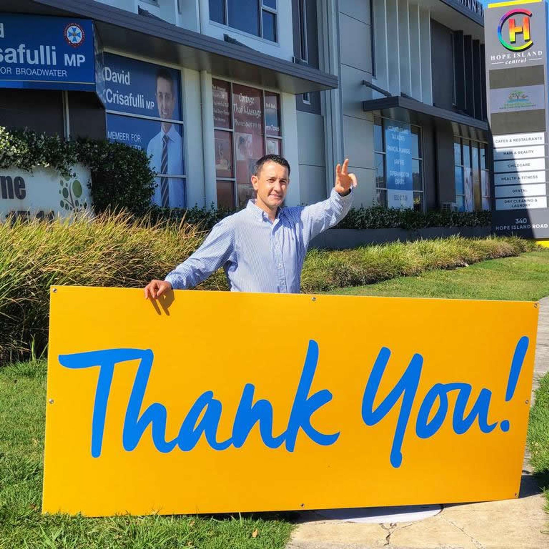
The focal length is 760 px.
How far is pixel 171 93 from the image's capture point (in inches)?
589

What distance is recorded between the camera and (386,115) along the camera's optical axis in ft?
74.5

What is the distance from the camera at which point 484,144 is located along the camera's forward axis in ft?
104

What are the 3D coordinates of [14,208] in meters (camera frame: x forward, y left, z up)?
(9.77, 3.34, 0.84)

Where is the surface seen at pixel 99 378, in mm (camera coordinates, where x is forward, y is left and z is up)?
(3408, 786, -467)

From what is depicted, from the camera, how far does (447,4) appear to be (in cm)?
2548

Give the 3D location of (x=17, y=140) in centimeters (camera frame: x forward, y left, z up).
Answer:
(987, 334, 174)

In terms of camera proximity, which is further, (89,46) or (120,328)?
(89,46)

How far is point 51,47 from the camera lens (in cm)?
1173

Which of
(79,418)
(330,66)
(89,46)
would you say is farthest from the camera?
(330,66)

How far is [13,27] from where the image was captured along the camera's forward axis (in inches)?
456

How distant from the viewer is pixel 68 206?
10836 millimetres

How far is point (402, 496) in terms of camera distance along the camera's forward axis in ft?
12.2

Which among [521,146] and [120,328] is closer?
[120,328]

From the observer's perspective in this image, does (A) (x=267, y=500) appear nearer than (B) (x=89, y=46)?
Yes

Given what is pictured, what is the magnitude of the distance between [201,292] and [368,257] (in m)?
10.3

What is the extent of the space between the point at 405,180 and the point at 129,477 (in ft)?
71.0

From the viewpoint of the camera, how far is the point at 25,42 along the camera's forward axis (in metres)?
11.6

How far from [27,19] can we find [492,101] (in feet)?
43.8

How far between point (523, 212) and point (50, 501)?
19.6m

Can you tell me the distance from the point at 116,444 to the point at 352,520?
46.5 inches

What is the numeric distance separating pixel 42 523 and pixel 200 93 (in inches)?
520

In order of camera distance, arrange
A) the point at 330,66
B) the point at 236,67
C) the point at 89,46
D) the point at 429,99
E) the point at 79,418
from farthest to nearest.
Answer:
the point at 429,99, the point at 330,66, the point at 236,67, the point at 89,46, the point at 79,418
